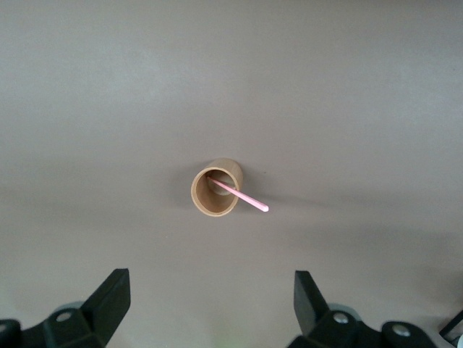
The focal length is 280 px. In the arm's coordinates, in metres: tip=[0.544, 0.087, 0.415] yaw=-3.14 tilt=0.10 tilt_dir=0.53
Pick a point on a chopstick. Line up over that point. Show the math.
Chopstick: at (242, 196)
Spot straight below the gripper: (243, 170)
Gap right in the picture: about 0.005 m
Gap up in the picture: about -0.018 m
Picture right, in the arm's axes = (cos(yaw), sin(yaw)) = (cos(-3.14), sin(-3.14)) = (-1.000, -0.002)
Picture up, in the arm's axes = (-sin(yaw), cos(yaw)) = (0.002, -1.000)
Move = gap right * picture right + gap up * picture up = 0.005 * (-1.000, -0.002) + (-0.018) * (0.002, -1.000) = (-0.005, 0.018) m
Goal = tip + move = (0.544, 0.087) + (-0.005, 0.018) = (0.539, 0.105) m
Distance to move = sqrt((-0.005)^2 + 0.018^2) = 0.019 m
Lined up to begin with (within 0.02 m)? 0.019 < 0.02, so yes
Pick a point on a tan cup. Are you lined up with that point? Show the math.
Tan cup: at (214, 191)
Spot straight below the gripper: (243, 170)
Gap right in the picture: about -0.058 m
Gap up in the picture: about -0.040 m
Picture right, in the arm's axes = (cos(yaw), sin(yaw)) = (cos(-3.14), sin(-3.14)) = (-1.000, -0.002)
Picture up, in the arm's axes = (-sin(yaw), cos(yaw)) = (0.002, -1.000)
Move = gap right * picture right + gap up * picture up = -0.058 * (-1.000, -0.002) + (-0.040) * (0.002, -1.000) = (0.058, 0.040) m
Goal = tip + move = (0.544, 0.087) + (0.058, 0.040) = (0.602, 0.127) m
Distance to move = sqrt(0.058^2 + 0.040^2) = 0.070 m
Lined up (within 0.02 m)? 0.070 >= 0.02, so no
